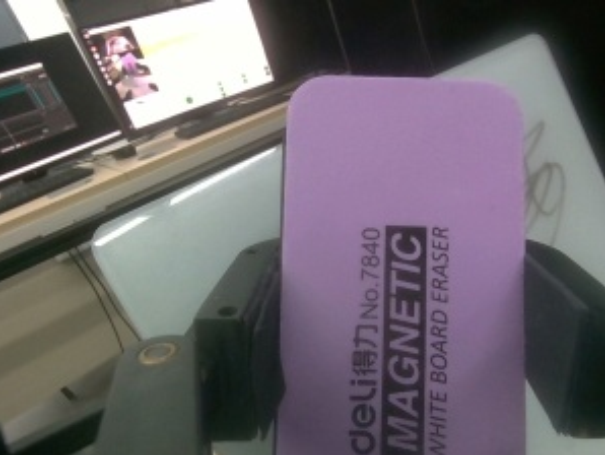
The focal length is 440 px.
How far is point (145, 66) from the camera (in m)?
1.52
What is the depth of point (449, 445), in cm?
8.1
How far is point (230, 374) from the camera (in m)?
0.07
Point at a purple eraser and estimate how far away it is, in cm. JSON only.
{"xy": [402, 411], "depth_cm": 8.1}
